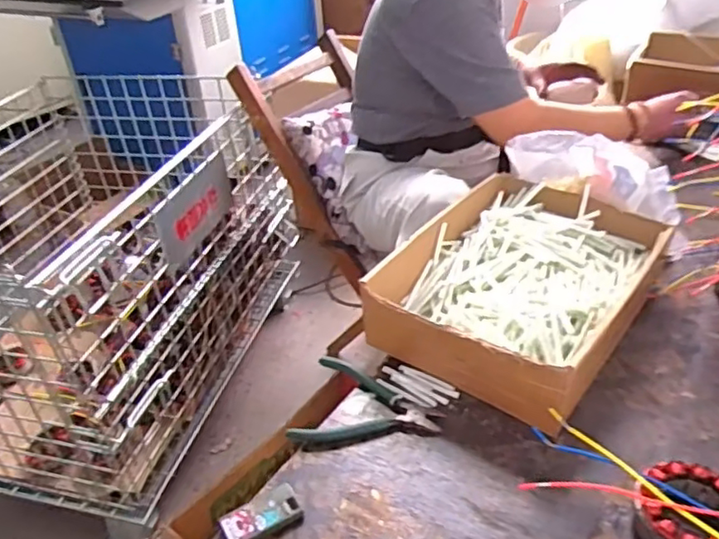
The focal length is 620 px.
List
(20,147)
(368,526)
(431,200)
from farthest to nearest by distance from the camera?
(20,147) → (431,200) → (368,526)

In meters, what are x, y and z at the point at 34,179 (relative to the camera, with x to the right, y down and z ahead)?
(-0.799, -0.221, 1.534)

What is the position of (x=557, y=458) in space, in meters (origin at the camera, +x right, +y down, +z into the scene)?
(0.185, 0.176, 0.581)

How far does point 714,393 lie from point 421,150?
63.6cm

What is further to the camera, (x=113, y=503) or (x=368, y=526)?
(x=113, y=503)

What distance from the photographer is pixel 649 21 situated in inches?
55.88

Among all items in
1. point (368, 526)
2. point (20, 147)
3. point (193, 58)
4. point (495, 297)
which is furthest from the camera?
point (193, 58)

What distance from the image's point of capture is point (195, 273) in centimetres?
115.6

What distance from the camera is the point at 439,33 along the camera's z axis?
0.96 m

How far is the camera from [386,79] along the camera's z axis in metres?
1.09

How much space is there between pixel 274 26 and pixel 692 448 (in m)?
1.91

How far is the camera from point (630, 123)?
998mm

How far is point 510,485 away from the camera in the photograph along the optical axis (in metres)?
0.56

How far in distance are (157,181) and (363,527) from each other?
697mm

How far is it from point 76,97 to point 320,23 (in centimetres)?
105.2

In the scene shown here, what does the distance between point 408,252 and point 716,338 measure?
0.36 metres

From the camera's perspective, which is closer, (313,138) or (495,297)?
(495,297)

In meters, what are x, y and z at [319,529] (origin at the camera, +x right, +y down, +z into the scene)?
(-0.034, 0.223, 0.535)

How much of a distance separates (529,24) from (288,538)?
1843 mm

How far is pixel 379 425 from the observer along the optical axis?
24.40 inches

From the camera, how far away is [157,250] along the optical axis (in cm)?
103.9

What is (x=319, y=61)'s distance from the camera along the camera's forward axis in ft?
4.56

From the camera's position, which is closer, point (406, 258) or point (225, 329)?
point (406, 258)
